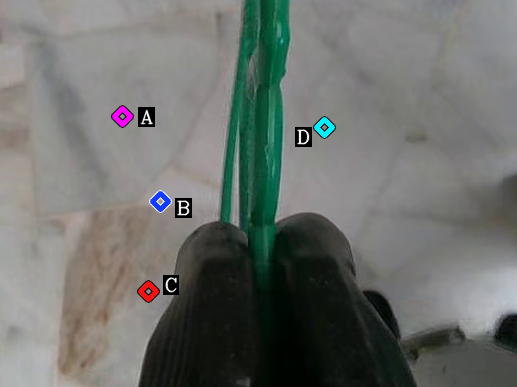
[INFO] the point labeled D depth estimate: 70.3 centimeters
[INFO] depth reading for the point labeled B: 69.2 centimeters
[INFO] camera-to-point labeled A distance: 72.2 centimeters
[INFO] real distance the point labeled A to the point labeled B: 15.8 centimeters
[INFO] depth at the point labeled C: 66.9 centimeters
